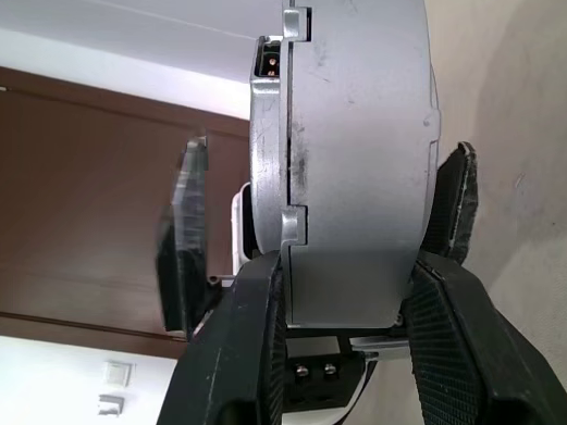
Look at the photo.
- Depth of pixel 188,203 from the viewer? [inches]
- Approx. 4.2 in
- depth from camera for pixel 260,192
[inches]
- Approx. 3.7 in
- How much further away from here is pixel 526,211 than pixel 319,140? [inches]
- Approx. 3.3 in
